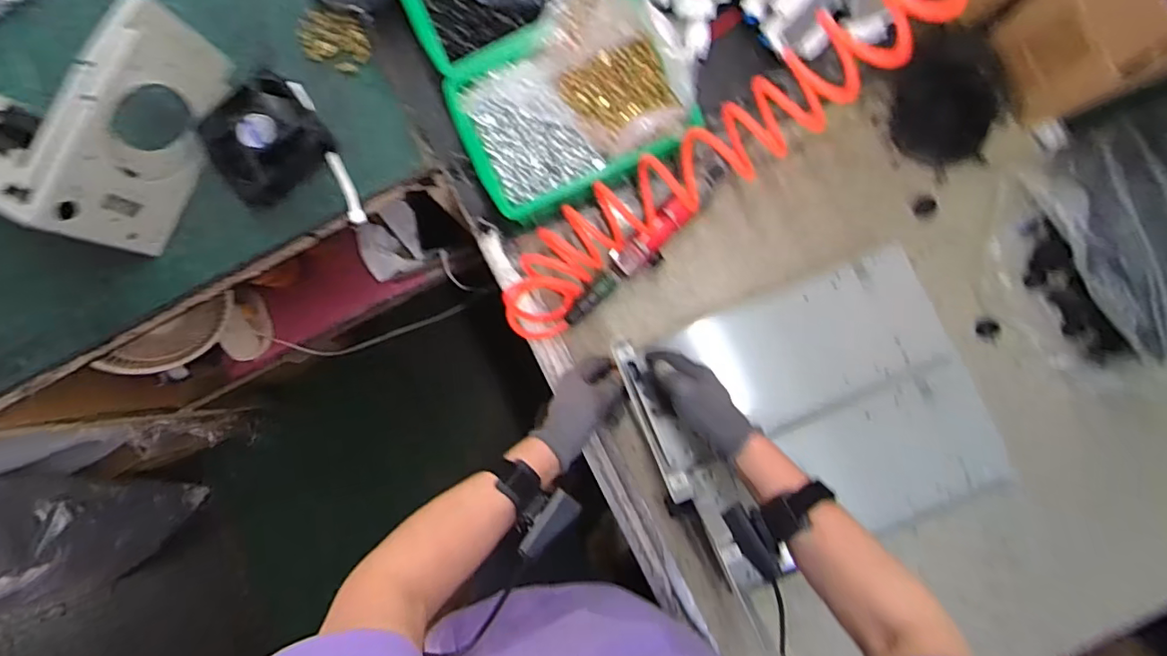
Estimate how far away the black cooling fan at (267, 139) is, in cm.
66.9
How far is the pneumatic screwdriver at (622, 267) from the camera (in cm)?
64.3
